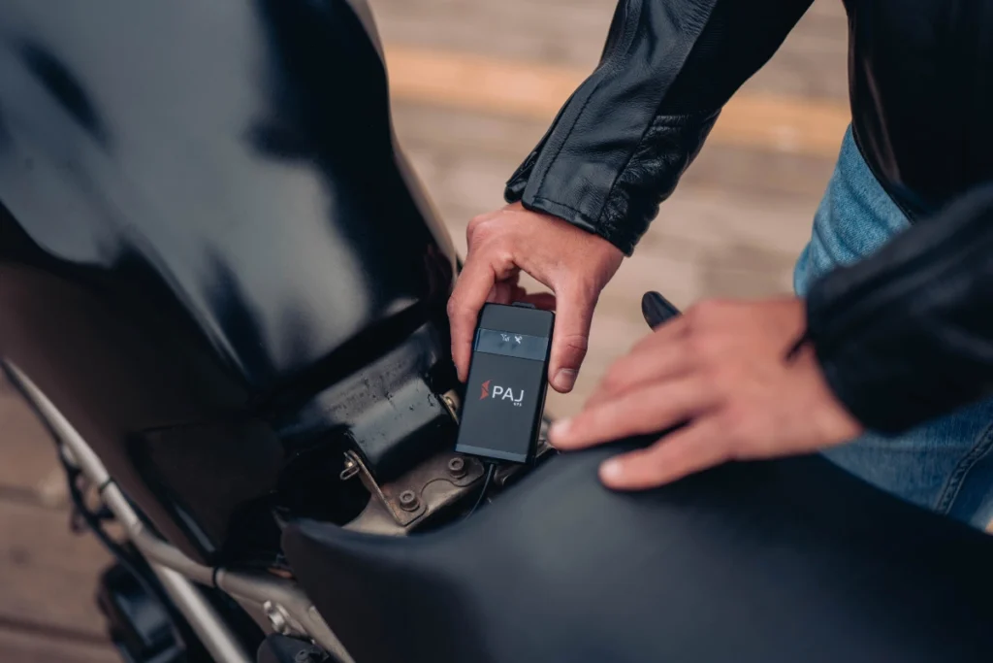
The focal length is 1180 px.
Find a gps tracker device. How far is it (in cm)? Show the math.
Position in the image: (506, 383)
Endpoints: (493, 459), (521, 304)
Size in pixels = sqrt((521 - 493)**2 + (459 - 304)**2) = 158 px
Real size ~ 10.0 cm
Distance from the camera = focal length * real size / size in pixels = 1180 * 10.0 / 158 = 74.7 cm
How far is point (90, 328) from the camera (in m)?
0.745
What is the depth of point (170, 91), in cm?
72.7
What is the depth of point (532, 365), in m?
0.758
